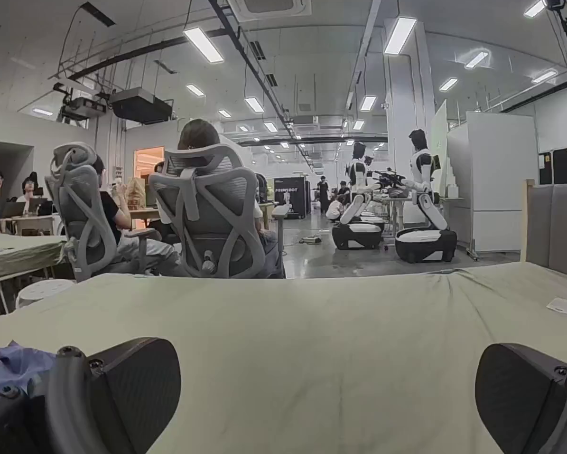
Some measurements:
- Let me know the depth of point 275,421. Use millimeters. A rough figure will do.
- Roughly 327 millimeters
- Point 392,438 and point 467,71: which of them is farther from the lens?
- Point 467,71
- What depth does the camera see point 507,61 at, in millimeters? A rough figure will do.
- Roughly 4459 millimeters
- Estimate the camera's range to point 471,190. Use millimeters. A rough figure will do.
- Roughly 2604 millimeters
- Estimate depth: point 389,304. Use millimeters. A rough figure will do.
- Roughly 709 millimeters
- From the camera's point of view, is point 441,282 more than 1000 millimeters away?
- No
- Can you estimate how far point 389,304 is from point 467,71, in millimeters? A rough figure will do.
- Roughly 7356 millimeters
